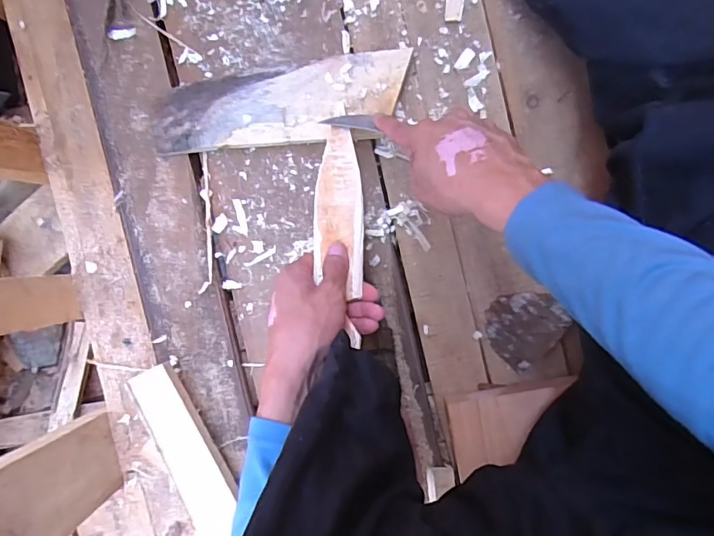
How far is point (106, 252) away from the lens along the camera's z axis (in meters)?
0.559

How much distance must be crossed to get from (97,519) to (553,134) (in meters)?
0.678

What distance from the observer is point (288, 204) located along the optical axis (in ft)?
1.800

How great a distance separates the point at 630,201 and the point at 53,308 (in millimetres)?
567

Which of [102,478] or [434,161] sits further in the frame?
[102,478]

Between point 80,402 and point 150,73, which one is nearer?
point 150,73

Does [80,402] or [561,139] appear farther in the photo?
[80,402]

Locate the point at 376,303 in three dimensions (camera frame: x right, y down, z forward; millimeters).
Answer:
(18, 32, 447)

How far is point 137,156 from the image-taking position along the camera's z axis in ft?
1.806

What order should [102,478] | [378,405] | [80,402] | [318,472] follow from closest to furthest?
[318,472]
[378,405]
[102,478]
[80,402]

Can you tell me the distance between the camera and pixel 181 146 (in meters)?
0.535

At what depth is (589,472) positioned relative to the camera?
40.7cm

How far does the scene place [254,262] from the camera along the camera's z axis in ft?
1.818

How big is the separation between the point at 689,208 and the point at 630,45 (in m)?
0.146

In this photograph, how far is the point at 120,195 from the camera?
55.4cm

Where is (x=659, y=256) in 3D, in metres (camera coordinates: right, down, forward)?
(0.177, -0.007, 0.289)

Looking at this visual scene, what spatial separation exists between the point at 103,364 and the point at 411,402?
355mm

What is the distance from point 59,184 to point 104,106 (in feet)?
0.339

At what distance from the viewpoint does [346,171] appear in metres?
0.490

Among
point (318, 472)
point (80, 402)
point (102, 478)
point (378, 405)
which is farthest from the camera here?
point (80, 402)

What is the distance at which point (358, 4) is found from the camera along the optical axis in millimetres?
543

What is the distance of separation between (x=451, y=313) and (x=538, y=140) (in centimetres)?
21.0

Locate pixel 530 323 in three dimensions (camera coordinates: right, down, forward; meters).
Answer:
(0.187, 0.059, 0.530)
